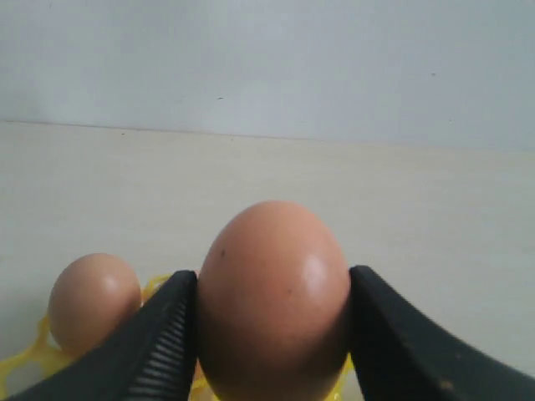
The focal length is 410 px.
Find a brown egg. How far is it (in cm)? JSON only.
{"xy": [273, 287], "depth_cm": 9.7}
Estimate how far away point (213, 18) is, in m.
0.391
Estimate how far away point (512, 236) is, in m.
0.336
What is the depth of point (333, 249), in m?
0.110
